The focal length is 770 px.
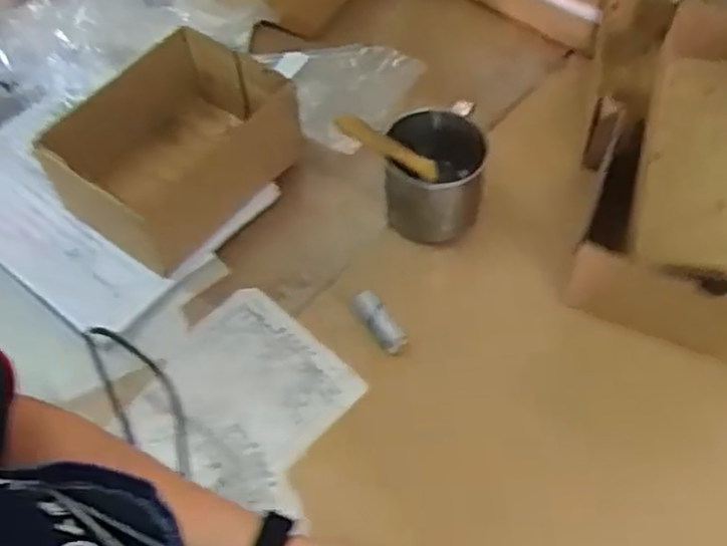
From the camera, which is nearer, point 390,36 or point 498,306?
point 498,306

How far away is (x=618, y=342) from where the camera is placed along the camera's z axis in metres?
0.631

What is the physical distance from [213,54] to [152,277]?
0.760 feet

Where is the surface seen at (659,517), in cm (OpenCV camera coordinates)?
(22.0, 18.2, 57.2)

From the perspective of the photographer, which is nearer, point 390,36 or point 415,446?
point 415,446

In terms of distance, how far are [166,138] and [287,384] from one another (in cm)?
30.9

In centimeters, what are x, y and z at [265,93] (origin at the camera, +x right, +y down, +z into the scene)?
(-9.2, -16.8, 72.1)

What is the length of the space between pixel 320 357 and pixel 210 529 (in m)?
0.206

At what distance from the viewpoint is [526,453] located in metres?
0.614

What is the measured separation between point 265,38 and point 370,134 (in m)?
0.343

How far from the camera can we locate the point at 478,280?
0.672 metres

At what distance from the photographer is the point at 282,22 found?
88.3 cm

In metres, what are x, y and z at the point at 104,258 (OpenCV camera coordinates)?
(-0.238, -0.013, 0.705)

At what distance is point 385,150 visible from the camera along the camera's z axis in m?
0.654

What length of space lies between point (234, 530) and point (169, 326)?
241 millimetres

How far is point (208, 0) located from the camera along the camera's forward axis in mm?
853

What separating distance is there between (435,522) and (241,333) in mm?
224

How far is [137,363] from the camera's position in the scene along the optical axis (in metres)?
0.646

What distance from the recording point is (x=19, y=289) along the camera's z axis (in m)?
0.708

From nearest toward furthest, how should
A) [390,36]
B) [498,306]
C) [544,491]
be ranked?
[544,491] < [498,306] < [390,36]

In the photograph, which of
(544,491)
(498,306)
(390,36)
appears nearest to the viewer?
(544,491)

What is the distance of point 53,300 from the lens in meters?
0.692

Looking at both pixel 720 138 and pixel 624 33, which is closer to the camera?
pixel 720 138
